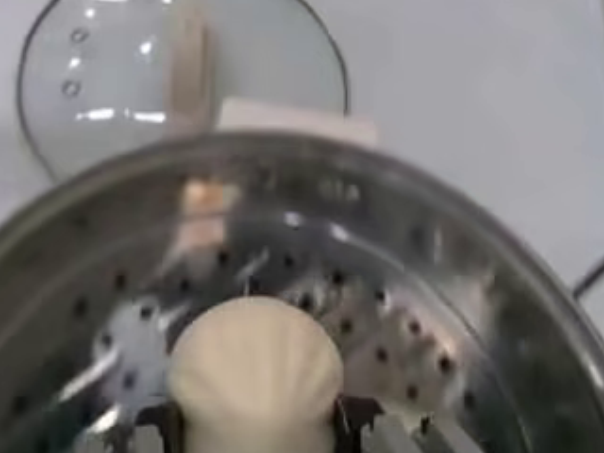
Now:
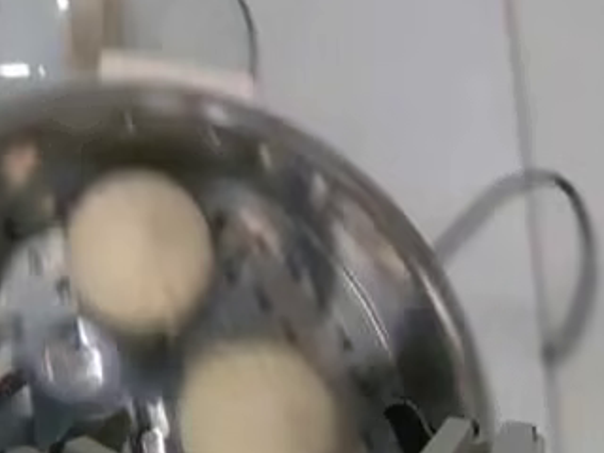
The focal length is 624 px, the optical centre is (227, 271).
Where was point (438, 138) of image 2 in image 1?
[542, 186]
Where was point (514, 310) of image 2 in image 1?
out of view
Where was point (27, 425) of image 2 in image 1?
out of view
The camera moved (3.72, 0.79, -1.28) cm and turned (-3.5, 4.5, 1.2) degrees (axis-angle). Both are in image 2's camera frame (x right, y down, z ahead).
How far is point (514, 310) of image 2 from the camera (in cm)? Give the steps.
Same point in image 1: out of view, so can't triangulate
Depth: about 53.0 cm
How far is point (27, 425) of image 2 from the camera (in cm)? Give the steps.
Same point in image 1: out of view, so can't triangulate
Depth: about 28.1 cm
